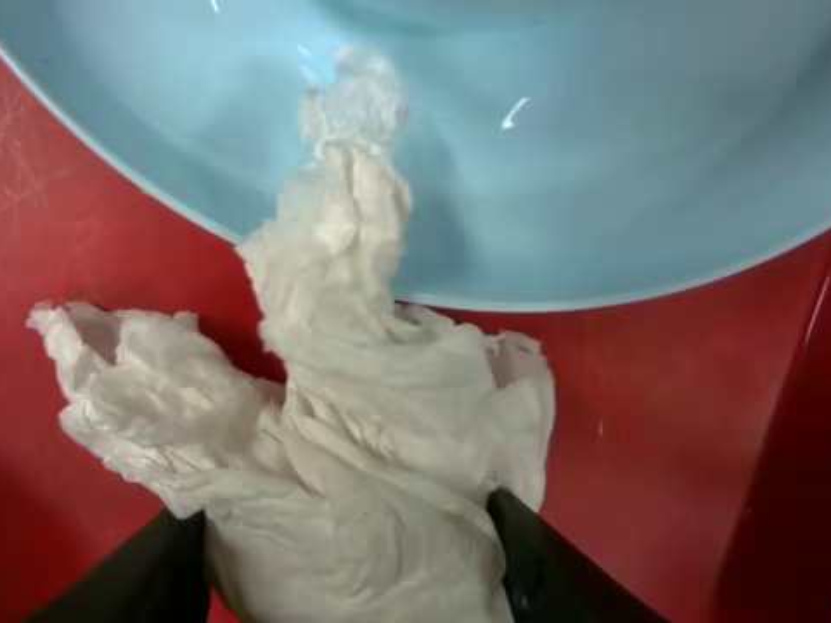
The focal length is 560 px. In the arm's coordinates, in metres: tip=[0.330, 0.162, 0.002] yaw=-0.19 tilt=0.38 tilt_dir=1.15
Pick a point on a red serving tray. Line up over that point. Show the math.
Red serving tray: at (727, 473)
Spot straight below the gripper: (346, 515)
Gap right in the picture ≈ 0.077 m
Gap up in the picture ≈ 0.003 m
Picture right, in the arm's axes = (cos(yaw), sin(yaw)) = (cos(-0.19), sin(-0.19)) = (0.982, -0.189)
Picture up, in the arm's axes = (-sin(yaw), cos(yaw)) = (0.189, 0.982)
Move = gap right × picture right + gap up × picture up = 0.077 × (0.982, -0.189) + 0.003 × (0.189, 0.982) = (0.076, -0.012) m
Goal = tip + move = (0.330, 0.162) + (0.076, -0.012) = (0.406, 0.150) m
Length of the move = √(0.076² + (-0.012)²) = 0.077 m
Lined up before moving (within 0.02 m)? 0.077 ≥ 0.02, so no
